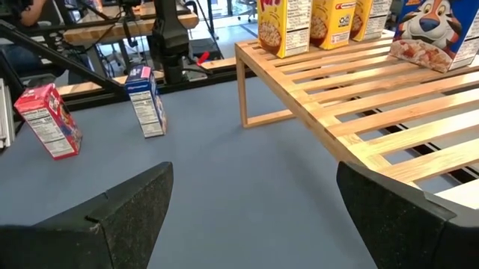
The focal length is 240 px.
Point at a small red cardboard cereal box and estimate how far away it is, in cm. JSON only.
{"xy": [40, 105], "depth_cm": 39.5}
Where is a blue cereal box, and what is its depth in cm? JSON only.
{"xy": [140, 84], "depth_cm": 42.9}
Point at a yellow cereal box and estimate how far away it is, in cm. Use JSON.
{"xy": [283, 14], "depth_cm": 29.4}
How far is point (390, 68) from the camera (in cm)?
28.1
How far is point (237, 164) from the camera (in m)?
0.415
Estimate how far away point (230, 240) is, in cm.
30.5
